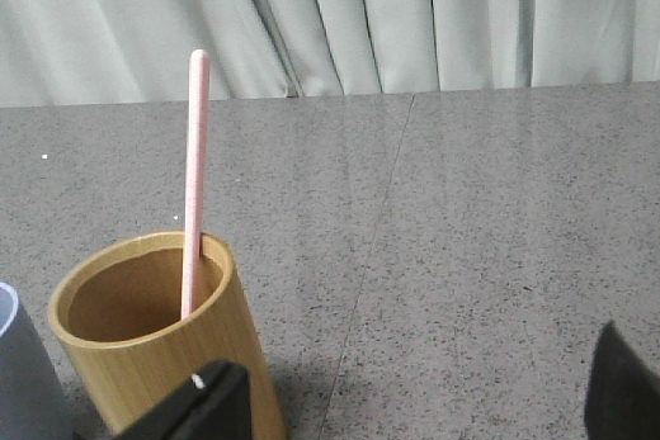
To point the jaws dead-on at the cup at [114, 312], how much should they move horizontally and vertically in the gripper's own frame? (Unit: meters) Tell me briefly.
It's 0.150 meters left and 0.080 meters down.
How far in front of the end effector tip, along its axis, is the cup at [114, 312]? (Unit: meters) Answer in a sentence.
In the gripper's forward direction, the gap from the tips to the cup at [114, 312] measures 0.184 meters.
